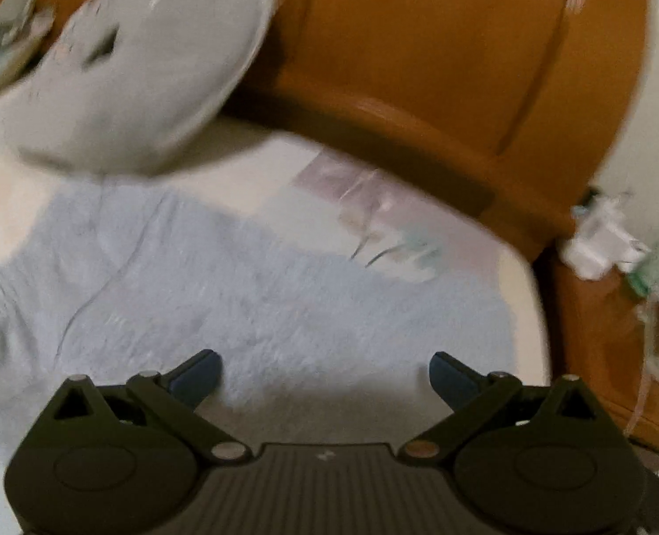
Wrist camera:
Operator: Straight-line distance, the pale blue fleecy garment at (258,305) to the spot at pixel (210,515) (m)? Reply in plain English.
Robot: About 0.156 metres apart.
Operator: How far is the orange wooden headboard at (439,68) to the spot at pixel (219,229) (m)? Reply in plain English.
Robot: roughly 0.278 metres
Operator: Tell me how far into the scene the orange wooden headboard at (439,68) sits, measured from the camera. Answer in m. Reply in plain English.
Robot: Close to 0.287 metres.
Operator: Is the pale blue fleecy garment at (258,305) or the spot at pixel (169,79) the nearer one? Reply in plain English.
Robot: The nearer one is the pale blue fleecy garment at (258,305).
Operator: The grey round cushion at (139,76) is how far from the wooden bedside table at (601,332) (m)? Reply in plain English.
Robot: About 0.531 metres.
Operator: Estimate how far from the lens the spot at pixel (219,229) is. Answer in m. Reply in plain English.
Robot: Somewhere near 0.200 metres.
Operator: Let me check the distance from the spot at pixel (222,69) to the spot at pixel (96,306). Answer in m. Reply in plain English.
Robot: approx 0.226 metres
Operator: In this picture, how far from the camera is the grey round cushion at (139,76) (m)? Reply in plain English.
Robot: 0.220 metres from the camera.
